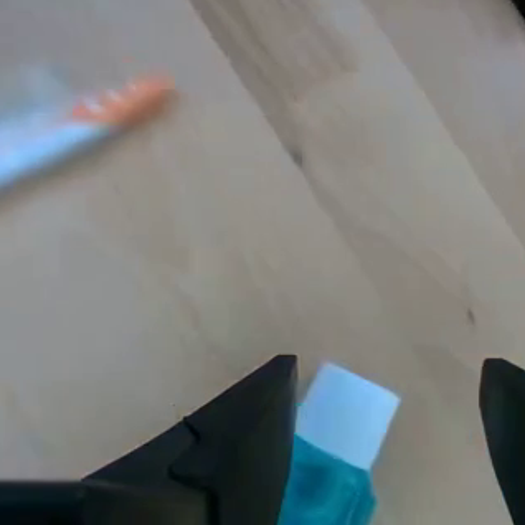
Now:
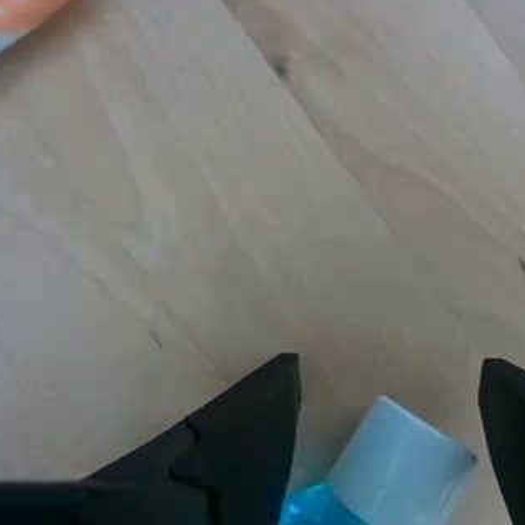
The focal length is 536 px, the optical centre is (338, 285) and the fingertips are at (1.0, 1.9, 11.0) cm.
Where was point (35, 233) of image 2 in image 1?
[109, 264]
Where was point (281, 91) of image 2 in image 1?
[297, 175]
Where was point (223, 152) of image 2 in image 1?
[250, 215]
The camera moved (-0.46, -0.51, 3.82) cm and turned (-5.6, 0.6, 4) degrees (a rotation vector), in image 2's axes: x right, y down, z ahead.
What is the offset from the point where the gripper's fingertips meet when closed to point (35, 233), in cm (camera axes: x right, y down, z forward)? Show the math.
Match in image 1: (109, 264)
Lens distortion: small
Corrected for the turn = (109, 264) rotated by (5.6, -0.6, -4) degrees = (98, 227)
Disparity in x = 98 − 35 = 63 px
Pixels from centre = 98 − 338 = -240 px
Depth = (focal length × move right − pixels from centre × move ahead) ÷ disparity = (536 × (-0.46) − (-240) × 3.82) ÷ 63 = (-246.56 − (-916.8)) ÷ 63 = 670.24 ÷ 63 = 10.6 cm
Right of the camera = (x − centre x) × depth ÷ focal length = (35 − 338) × 10.6 ÷ 536 = -6.0 cm
Down from the camera = (y − centre y) × depth ÷ focal length = (233 − 285) × 10.6 ÷ 536 = -1.0 cm
From the fingertips = (right, down, depth) − fingertips = (-6.0, -1.0, 10.6) − (1.0, 1.9, 11.0) = (-7.0, -2.9, -0.4) cm
Would the fingertips close on that exact spot? no
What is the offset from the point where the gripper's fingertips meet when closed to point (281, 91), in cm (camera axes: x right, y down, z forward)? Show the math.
Match in image 1: (297, 175)
Lens distortion: small
Corrected for the turn = (297, 175) rotated by (5.6, -0.6, -4) degrees = (281, 122)
Disparity in y = 122 − 91 = 31 px
Pixels from centre = 122 − 285 = -163 px
Depth = (focal length × move down − pixels from centre × move ahead) ÷ disparity = (536 × (-0.51) − (-163) × 3.82) ÷ 31 = (-273.36 − (-622.66)) ÷ 31 = 349.3 ÷ 31 = 11.3 cm
Right of the camera = (x − centre x) × depth ÷ focal length = (281 − 338) × 11.3 ÷ 536 = -1.2 cm
Down from the camera = (y − centre y) × depth ÷ focal length = (91 − 285) × 11.3 ÷ 536 = -4.1 cm
From the fingertips = (right, down, depth) − fingertips = (-1.2, -4.1, 11.3) − (1.0, 1.9, 11.0) = (-2.2, -6.0, 0.3) cm
Would the fingertips close on that exact spot? no
